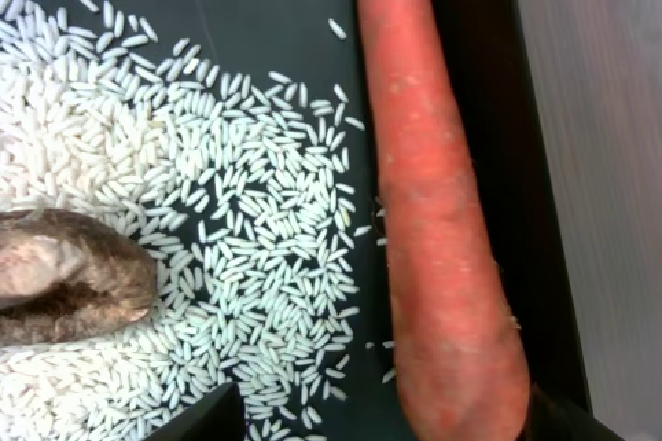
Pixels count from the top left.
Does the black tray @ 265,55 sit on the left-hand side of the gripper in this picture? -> yes
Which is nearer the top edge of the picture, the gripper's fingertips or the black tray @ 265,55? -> the black tray @ 265,55
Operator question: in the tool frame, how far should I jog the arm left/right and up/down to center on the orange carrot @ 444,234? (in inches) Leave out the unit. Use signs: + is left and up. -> [-0.6, 0.9]
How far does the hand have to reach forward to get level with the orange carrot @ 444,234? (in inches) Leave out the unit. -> 1.6
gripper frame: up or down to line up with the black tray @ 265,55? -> up
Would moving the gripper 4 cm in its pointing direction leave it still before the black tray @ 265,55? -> yes
